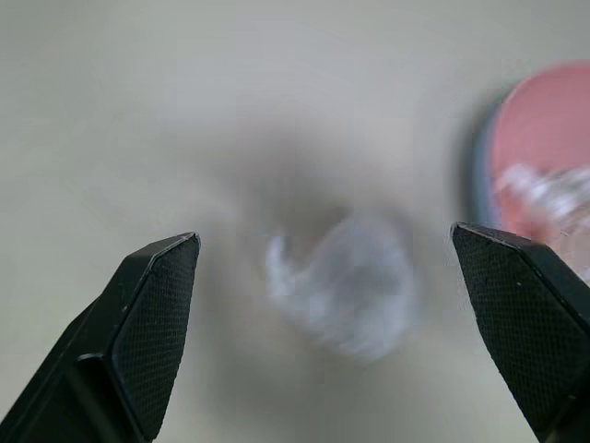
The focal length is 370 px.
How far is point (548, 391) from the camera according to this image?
64 millimetres

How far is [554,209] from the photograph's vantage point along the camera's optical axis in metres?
0.200

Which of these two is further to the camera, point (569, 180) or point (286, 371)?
point (569, 180)

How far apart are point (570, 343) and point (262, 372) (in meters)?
0.094

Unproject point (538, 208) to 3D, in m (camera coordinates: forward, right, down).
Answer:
(0.200, 0.139, -0.007)

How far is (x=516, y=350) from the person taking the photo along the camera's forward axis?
0.238 feet

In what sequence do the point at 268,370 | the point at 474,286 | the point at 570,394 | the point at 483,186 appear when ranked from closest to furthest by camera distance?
the point at 570,394, the point at 474,286, the point at 268,370, the point at 483,186

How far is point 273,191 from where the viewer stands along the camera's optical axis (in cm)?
17.5

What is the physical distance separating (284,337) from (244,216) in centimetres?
5.6

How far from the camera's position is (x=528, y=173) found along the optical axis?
0.206 metres

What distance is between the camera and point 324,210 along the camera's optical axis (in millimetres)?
175

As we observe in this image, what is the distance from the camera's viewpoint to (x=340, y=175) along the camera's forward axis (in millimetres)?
187

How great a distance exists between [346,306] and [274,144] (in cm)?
8.9

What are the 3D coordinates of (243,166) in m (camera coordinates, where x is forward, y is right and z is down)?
(0.178, -0.022, -0.027)

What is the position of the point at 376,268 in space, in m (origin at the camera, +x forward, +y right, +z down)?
(0.160, 0.039, 0.021)

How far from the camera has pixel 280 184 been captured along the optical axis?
0.583 feet

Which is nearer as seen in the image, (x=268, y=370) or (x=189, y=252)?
(x=189, y=252)

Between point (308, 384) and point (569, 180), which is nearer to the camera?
point (308, 384)

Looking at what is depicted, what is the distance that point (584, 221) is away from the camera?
0.198m

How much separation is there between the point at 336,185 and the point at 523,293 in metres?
0.120

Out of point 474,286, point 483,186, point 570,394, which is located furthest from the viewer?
point 483,186

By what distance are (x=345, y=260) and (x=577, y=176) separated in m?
0.159

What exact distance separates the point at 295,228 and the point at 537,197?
0.466 feet
